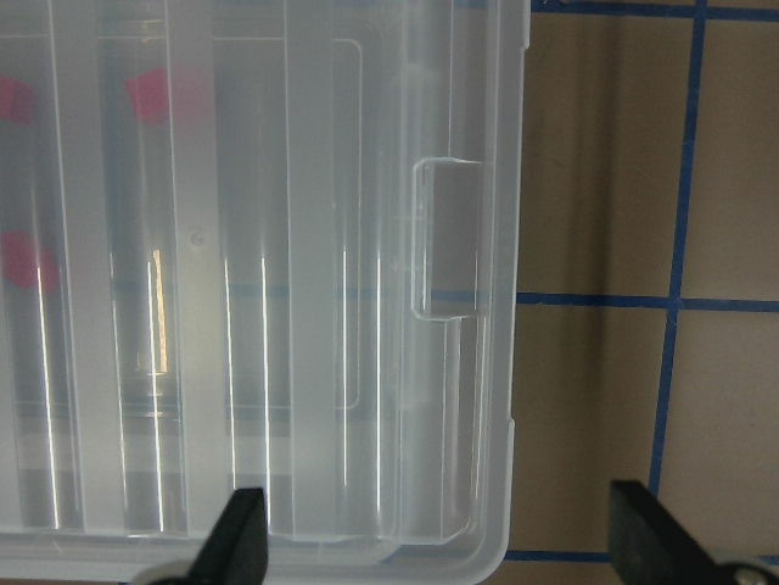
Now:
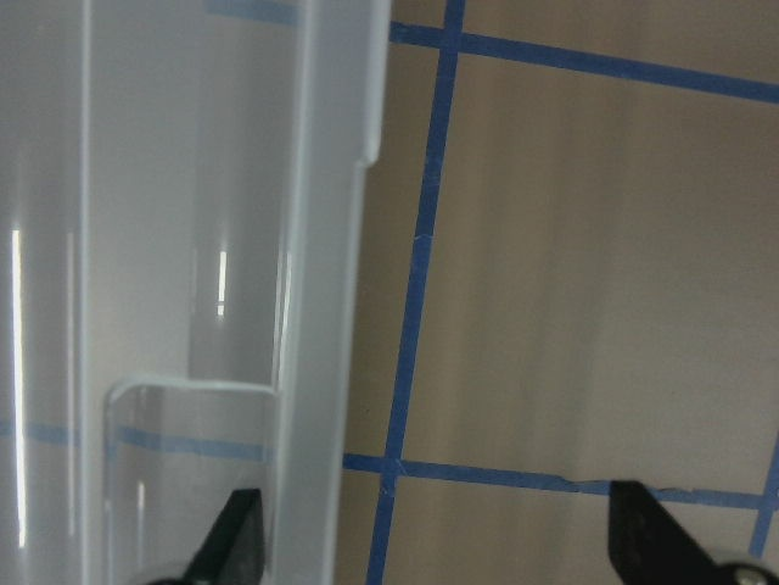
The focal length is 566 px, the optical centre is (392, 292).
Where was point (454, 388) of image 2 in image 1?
[714, 244]
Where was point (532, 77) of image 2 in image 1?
[753, 30]
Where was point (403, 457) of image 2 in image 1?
[681, 296]
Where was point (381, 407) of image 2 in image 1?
[665, 262]
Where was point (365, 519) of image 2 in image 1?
[657, 343]
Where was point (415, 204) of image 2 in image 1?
[682, 120]
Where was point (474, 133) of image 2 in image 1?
[718, 70]
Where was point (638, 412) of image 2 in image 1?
out of view
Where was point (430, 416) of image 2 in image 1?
[698, 265]
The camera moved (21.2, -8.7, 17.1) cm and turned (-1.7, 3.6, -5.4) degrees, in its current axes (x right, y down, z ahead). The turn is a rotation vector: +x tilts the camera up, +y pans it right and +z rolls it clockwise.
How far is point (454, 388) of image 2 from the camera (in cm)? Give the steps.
Match in image 1: (714, 244)
Lens distortion: small
Corrected for the turn = (714, 244) rotated by (1.7, -3.6, 5.4) degrees = (673, 257)
Parallax in x = 673 - 454 = 219 px
Pixels from centre = 673 - 392 = 281 px
Depth = (focal length * move right - pixels from centre * move ahead) / parallax = (566 * 21.2 - 281 * 17.1) / 219 = (11999.2 - 4805.1) / 219 = 7194.1 / 219 = 32.8 cm
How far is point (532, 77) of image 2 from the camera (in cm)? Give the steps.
Match in image 1: (753, 30)
Lens distortion: small
Corrected for the turn = (753, 30) rotated by (1.7, -3.6, 5.4) degrees = (732, 53)
Parallax in x = 732 - 532 = 200 px
Pixels from centre = 732 - 392 = 340 px
Depth = (focal length * move right - pixels from centre * move ahead) / parallax = (566 * 21.2 - 340 * 17.1) / 200 = (11999.2 - 5814) / 200 = 6185.2 / 200 = 30.9 cm
